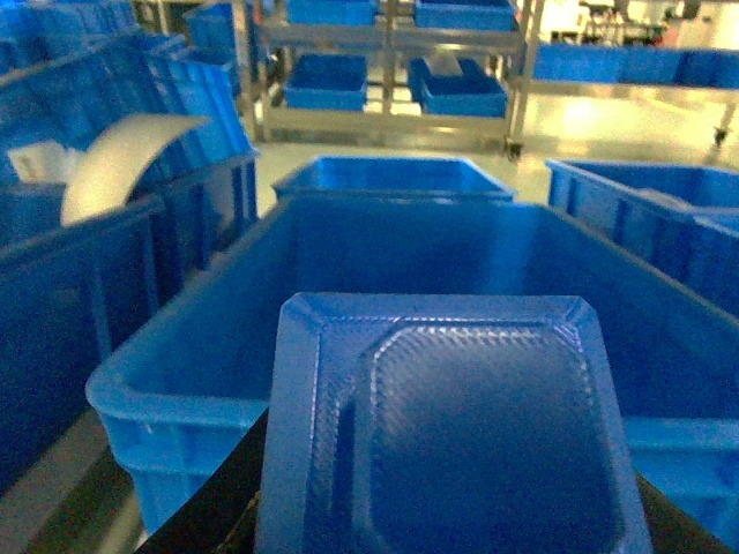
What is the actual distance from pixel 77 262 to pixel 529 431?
16.90 inches

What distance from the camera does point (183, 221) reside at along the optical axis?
1.947ft

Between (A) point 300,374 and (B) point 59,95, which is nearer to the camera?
(A) point 300,374

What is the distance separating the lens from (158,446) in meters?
0.19

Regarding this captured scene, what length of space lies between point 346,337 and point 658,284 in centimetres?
35.5

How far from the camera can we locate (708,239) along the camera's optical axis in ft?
1.75

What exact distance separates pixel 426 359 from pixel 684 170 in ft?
3.51

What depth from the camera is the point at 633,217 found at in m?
0.65

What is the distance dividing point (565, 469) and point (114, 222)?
48.7cm

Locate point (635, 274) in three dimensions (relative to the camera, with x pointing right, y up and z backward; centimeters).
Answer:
(20.6, 1.2, -37.7)

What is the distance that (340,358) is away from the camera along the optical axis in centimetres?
6.5

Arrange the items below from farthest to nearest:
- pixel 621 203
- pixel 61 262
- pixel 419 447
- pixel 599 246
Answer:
pixel 621 203
pixel 599 246
pixel 61 262
pixel 419 447

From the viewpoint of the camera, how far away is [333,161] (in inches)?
37.80

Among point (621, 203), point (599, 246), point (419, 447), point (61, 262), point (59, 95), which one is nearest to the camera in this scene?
point (419, 447)

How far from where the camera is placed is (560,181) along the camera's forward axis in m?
0.86

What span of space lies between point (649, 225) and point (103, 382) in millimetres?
637

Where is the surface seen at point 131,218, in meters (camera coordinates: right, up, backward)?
(-0.255, 0.071, -0.476)

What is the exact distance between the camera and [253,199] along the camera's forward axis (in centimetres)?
86.5

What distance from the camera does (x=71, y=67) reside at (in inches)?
21.76

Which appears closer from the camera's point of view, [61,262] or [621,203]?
[61,262]

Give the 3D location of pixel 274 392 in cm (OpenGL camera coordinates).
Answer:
(-1.5, -1.4, -6.4)

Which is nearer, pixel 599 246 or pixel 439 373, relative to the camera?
pixel 439 373
